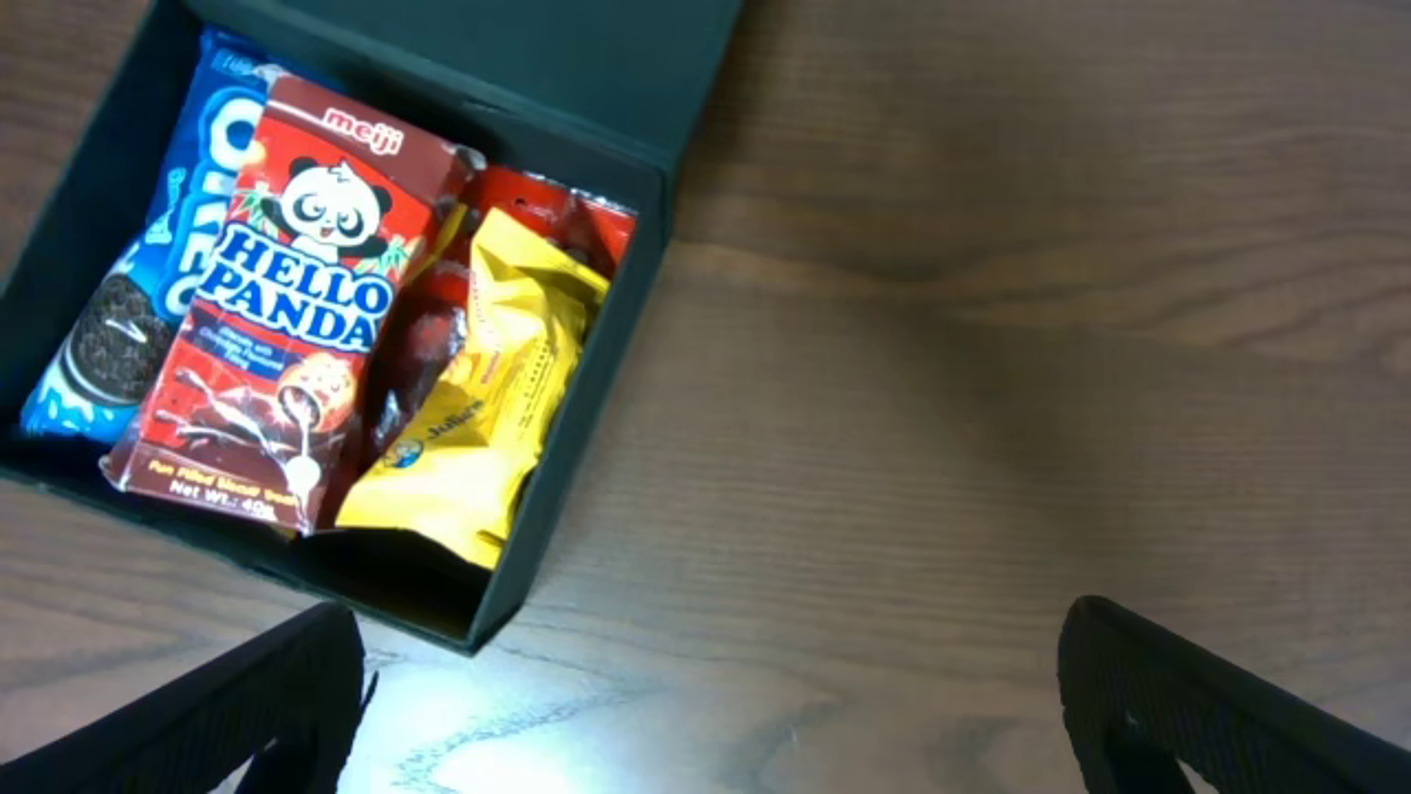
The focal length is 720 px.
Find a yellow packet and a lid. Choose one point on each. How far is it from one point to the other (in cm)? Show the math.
Yellow packet: at (437, 488), depth ~ 24.0 cm
Lid: at (600, 67), depth ~ 25.9 cm
Offset in the image plane ~ 15.9 cm
Depth offset = 25.9 - 24.0 = 1.9 cm
Total distance = sqrt(offset in the image plane**2 + depth offset**2) = sqrt(15.9**2 + 1.9**2) = 16.0 cm
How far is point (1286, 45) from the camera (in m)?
0.363
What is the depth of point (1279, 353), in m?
0.343
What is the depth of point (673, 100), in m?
0.258
